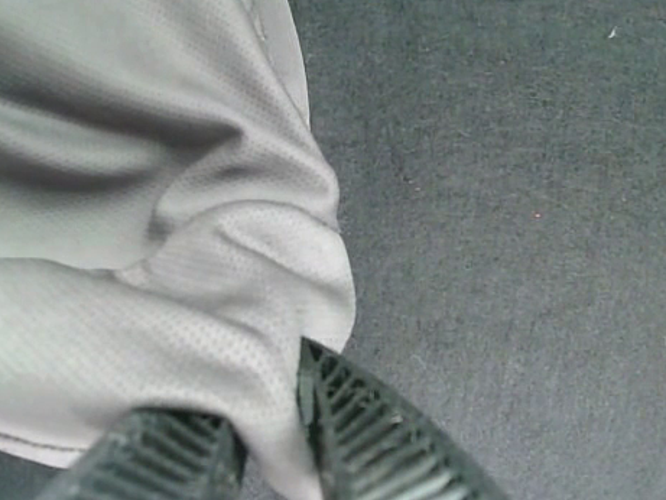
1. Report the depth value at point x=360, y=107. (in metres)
Depth: 0.206 m.
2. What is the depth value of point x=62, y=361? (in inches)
Looks like 4.3 in.
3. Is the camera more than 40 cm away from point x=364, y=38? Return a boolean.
false
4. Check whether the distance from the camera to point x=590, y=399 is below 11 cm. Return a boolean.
false
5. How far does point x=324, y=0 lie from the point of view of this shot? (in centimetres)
Depth: 19.9 cm.
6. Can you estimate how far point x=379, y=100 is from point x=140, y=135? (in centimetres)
7.8 cm or so.
